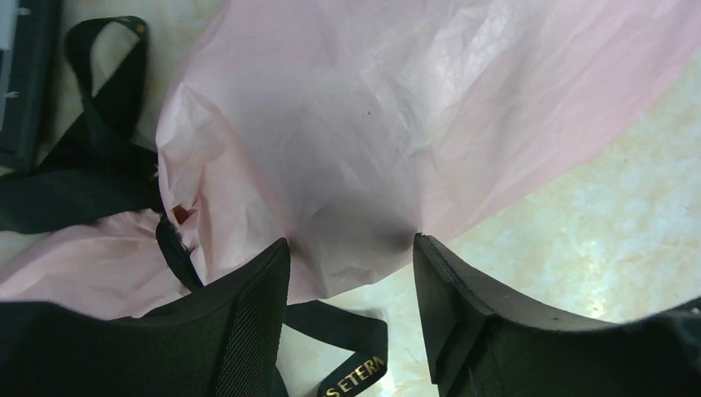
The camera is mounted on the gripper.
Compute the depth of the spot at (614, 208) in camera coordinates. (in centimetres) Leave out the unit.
26.8
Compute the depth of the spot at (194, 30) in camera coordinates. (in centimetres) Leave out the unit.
18.2
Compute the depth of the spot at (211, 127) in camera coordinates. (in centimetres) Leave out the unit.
15.0
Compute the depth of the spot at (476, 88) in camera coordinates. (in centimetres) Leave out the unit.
16.2
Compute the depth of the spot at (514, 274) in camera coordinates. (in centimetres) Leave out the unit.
26.6
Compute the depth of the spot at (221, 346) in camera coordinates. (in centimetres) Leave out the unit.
6.7
